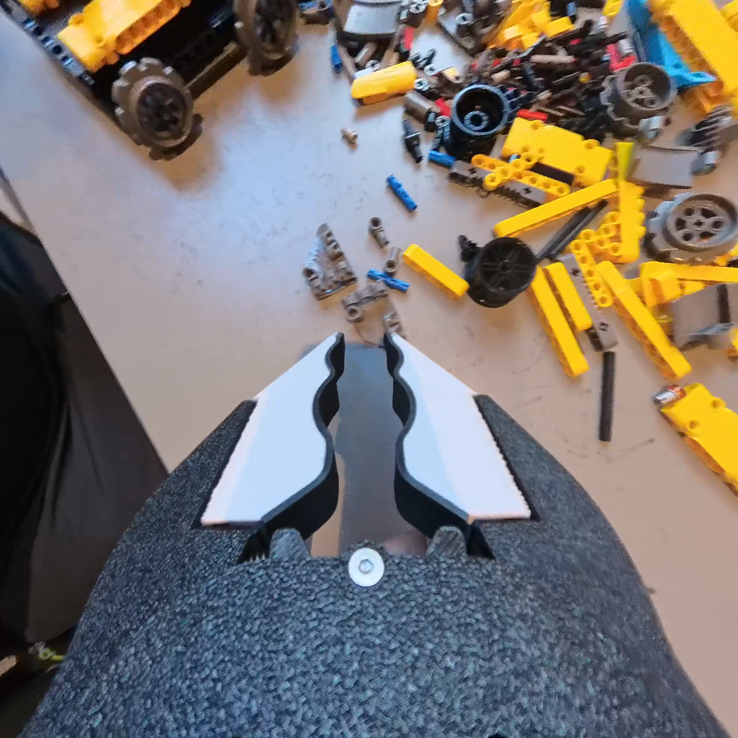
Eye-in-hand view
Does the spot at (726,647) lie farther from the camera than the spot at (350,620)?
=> yes
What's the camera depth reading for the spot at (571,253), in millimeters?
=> 168
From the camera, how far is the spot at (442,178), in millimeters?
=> 182
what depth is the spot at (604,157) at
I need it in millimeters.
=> 174
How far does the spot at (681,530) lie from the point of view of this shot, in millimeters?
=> 155
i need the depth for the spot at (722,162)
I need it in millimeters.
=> 180
